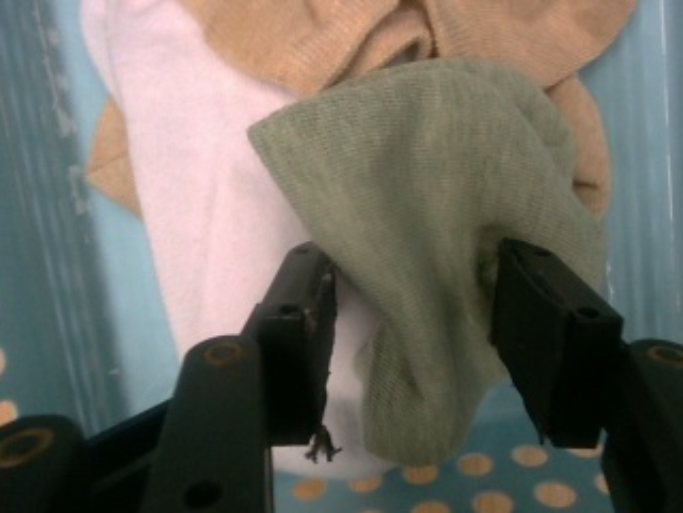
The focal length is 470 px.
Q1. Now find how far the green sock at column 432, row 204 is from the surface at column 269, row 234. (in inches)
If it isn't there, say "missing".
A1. 1.5 in

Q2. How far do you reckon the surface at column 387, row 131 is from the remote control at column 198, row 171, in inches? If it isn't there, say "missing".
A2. missing

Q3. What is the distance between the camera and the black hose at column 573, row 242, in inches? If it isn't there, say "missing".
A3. missing

